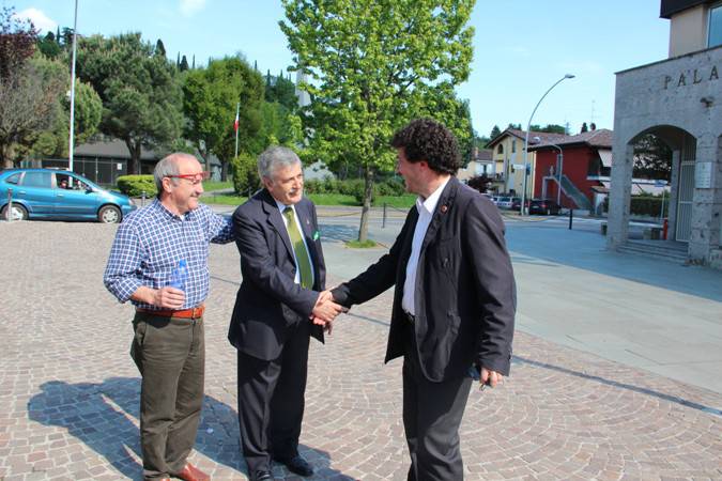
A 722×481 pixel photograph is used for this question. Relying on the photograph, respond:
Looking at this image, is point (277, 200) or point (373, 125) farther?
point (373, 125)

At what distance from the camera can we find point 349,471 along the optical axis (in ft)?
11.4

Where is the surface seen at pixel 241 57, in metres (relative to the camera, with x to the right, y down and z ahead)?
(-11.57, -17.72, 56.00)

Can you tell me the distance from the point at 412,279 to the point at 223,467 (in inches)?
69.6

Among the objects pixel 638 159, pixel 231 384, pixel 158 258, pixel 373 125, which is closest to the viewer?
pixel 158 258

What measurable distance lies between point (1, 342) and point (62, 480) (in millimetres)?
3259

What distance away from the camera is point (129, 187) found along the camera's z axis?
3506 cm

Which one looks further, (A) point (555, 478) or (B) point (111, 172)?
(B) point (111, 172)

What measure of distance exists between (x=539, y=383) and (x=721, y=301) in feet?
19.3

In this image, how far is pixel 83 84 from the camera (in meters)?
38.4

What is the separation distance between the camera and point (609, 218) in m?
16.9

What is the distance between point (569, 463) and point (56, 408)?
3.55m

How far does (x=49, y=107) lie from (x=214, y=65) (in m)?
25.7

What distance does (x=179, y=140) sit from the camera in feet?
162

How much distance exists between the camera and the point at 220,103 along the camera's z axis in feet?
167

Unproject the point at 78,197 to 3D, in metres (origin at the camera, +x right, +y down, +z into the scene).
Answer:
(-8.68, -1.33, 17.83)

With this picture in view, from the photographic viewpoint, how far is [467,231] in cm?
244

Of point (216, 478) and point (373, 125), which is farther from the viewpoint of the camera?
point (373, 125)

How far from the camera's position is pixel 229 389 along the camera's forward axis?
4734mm

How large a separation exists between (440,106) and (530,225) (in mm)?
15907

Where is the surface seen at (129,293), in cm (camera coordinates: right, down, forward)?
(-113, 26, 284)

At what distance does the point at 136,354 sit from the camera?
119 inches

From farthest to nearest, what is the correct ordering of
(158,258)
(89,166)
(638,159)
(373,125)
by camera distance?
(89,166)
(638,159)
(373,125)
(158,258)
